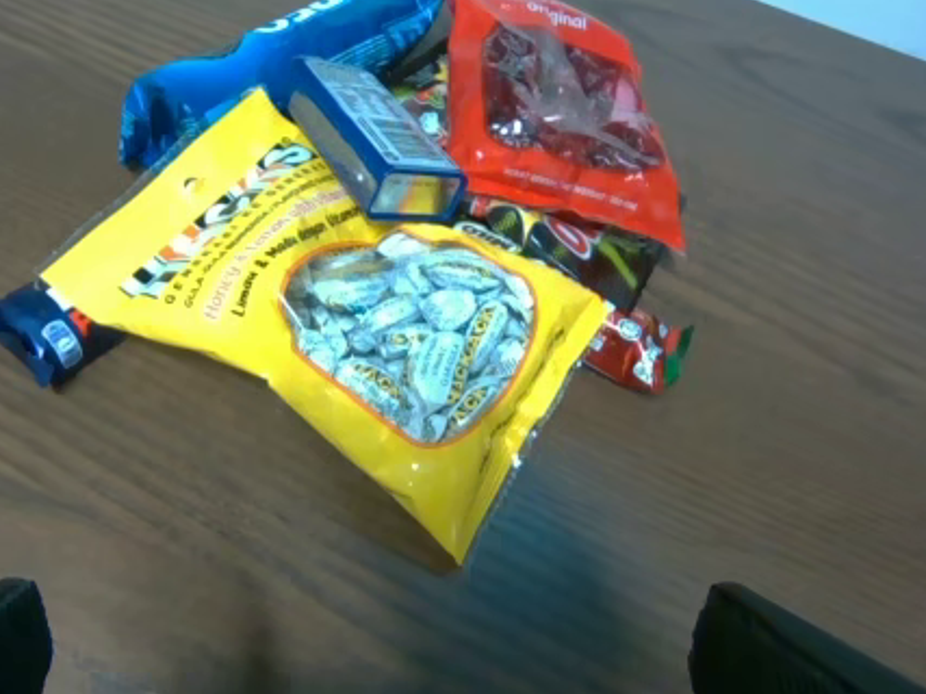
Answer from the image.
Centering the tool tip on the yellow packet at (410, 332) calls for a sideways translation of 1.5 cm right.
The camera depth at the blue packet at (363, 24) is 30.3 cm.
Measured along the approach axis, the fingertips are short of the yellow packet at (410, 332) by 13.5 cm.
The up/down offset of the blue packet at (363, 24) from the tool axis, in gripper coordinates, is 7.2 cm up.
